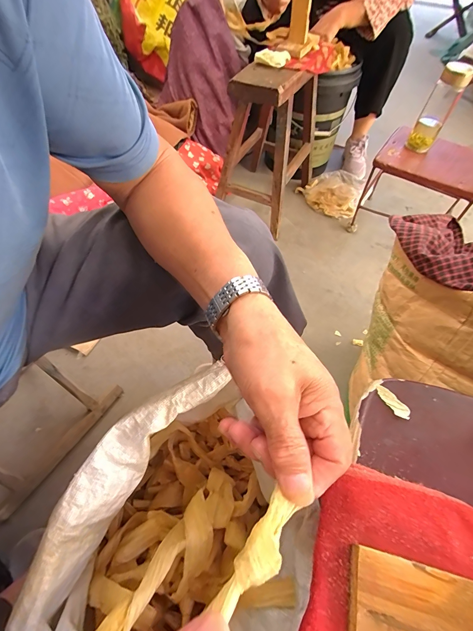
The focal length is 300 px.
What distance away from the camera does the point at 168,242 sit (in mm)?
283

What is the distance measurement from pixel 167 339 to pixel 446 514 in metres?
0.681

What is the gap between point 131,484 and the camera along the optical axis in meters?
0.324

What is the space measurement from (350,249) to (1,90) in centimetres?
102.6

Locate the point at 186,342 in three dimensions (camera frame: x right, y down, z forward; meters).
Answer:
(-0.133, 0.073, 0.800)

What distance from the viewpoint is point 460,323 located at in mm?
425

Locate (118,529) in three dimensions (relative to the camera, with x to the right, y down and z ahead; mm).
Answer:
(-158, 285, 400)

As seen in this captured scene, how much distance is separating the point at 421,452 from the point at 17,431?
2.501ft

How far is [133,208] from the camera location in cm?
31.4

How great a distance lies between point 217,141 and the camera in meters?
1.107

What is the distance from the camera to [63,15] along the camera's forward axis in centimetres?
17.9

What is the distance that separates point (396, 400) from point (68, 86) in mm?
367

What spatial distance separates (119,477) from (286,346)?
240mm

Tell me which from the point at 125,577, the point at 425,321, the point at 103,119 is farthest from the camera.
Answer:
the point at 425,321

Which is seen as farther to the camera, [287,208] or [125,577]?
[287,208]

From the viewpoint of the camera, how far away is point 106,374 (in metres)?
0.744

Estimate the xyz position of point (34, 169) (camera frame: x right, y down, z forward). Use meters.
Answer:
(-0.159, -0.115, 0.236)

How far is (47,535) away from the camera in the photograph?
265 mm

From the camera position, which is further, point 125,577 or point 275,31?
point 275,31

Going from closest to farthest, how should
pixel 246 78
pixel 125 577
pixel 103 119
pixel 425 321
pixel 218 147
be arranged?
pixel 103 119
pixel 125 577
pixel 425 321
pixel 246 78
pixel 218 147

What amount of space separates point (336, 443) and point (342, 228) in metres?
1.046

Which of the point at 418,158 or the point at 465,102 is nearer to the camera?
the point at 418,158

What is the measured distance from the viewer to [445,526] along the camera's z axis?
23.1 centimetres
